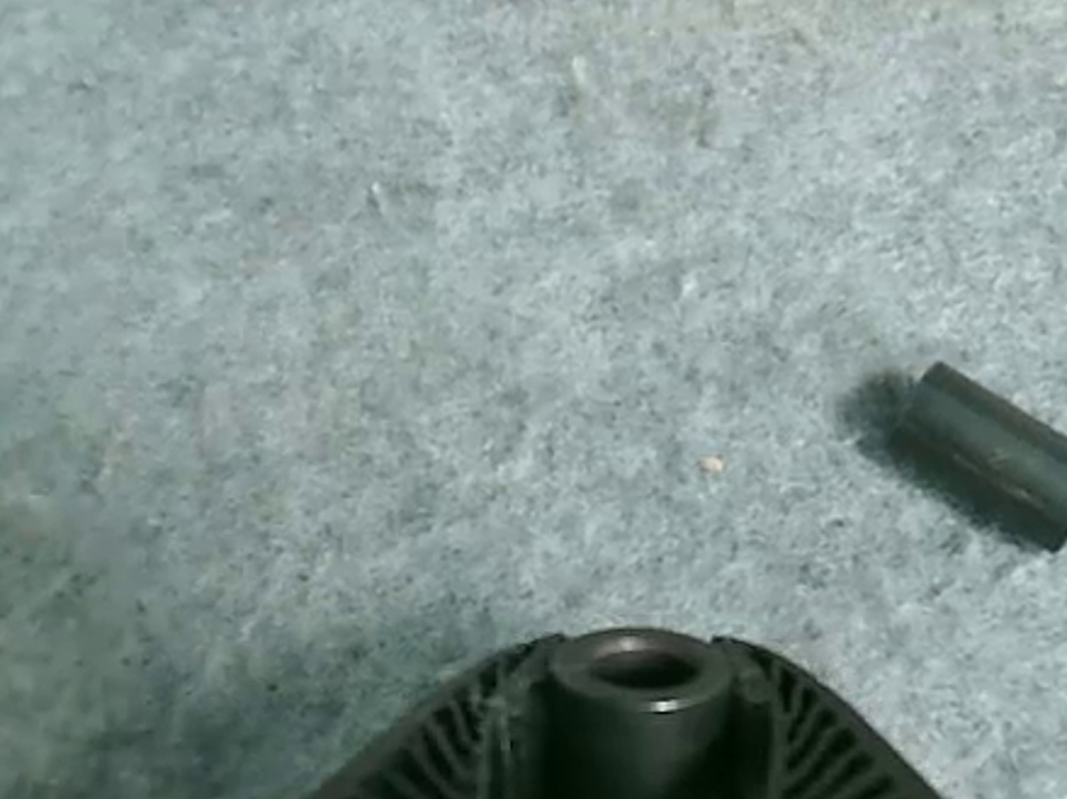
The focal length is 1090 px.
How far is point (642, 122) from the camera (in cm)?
21.9
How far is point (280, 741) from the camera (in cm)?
17.2
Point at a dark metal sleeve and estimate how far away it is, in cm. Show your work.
Position in the image: (1014, 465)
Edge pixels: (973, 500), (1025, 412)
Size in pixels = √((1025 − 973)² + (500 − 412)²) = 102 px
Actual size ≈ 1.6 cm
Depth = focal length × actual size ÷ size in pixels = 1090 × 1.6 ÷ 102 = 17.1 cm
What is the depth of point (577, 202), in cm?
21.1
